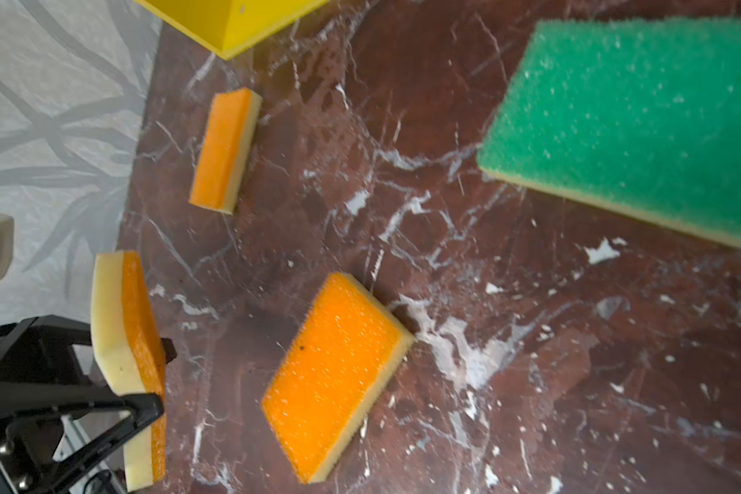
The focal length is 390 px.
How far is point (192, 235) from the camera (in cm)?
47.1
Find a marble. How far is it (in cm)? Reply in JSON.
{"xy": [672, 384], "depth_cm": 15.3}
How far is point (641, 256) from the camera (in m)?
0.17
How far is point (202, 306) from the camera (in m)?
0.43
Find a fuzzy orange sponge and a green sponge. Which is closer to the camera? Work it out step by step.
Fuzzy orange sponge: pixel (349, 347), depth ≈ 24.7 cm
Green sponge: pixel (684, 123), depth ≈ 14.7 cm
Depths: 14.7 < 24.7
Closer to the camera: green sponge
